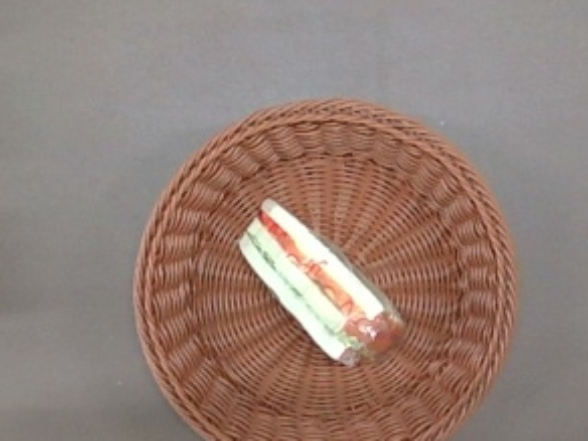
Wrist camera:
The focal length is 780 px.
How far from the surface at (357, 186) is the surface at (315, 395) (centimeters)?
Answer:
roughly 16.7 cm
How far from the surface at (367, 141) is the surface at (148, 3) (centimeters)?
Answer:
roughly 19.7 cm
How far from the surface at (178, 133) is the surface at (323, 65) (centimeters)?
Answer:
roughly 12.3 cm
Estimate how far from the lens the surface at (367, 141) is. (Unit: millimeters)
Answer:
586 mm from the camera.
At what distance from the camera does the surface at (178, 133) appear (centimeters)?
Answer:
Close to 62.1 cm.
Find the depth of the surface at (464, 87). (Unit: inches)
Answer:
Depth: 24.3 in.
